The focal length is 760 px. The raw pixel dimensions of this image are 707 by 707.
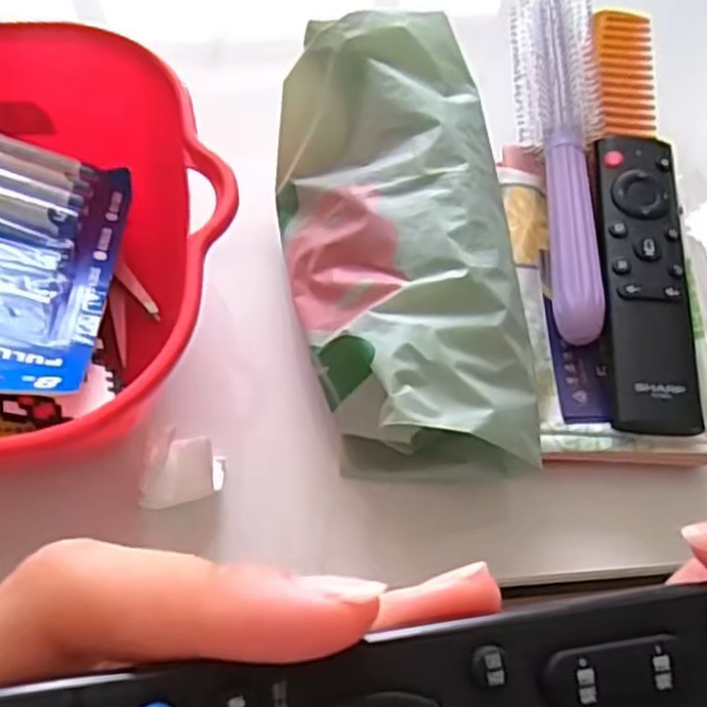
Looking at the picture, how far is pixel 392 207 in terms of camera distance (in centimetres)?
33.0

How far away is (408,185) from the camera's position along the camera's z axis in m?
0.334

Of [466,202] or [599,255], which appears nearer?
[466,202]

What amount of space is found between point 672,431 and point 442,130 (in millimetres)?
165

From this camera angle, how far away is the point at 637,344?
0.338 metres

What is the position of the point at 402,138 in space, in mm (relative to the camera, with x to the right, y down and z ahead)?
(22, -97, 349)

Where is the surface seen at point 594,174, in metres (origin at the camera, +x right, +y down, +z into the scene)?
(0.121, -0.090, 0.387)

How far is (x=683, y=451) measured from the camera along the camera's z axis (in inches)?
13.02

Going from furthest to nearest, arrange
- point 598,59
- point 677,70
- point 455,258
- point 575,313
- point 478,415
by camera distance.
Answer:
1. point 677,70
2. point 598,59
3. point 575,313
4. point 455,258
5. point 478,415

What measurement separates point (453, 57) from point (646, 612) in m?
0.330

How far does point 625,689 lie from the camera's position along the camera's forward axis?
0.321ft

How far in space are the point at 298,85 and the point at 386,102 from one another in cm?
4.7

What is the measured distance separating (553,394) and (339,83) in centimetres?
17.5

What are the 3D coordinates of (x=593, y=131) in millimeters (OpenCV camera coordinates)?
(124, -115, 400)

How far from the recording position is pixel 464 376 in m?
0.290

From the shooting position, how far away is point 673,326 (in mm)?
345

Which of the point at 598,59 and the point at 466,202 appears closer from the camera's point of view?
the point at 466,202

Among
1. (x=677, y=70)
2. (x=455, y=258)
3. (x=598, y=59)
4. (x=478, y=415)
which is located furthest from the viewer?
(x=677, y=70)

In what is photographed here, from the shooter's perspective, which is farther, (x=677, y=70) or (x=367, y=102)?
(x=677, y=70)

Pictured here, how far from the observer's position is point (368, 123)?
14.13 inches

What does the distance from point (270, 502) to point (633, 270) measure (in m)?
0.197

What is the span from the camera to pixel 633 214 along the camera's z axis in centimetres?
36.8
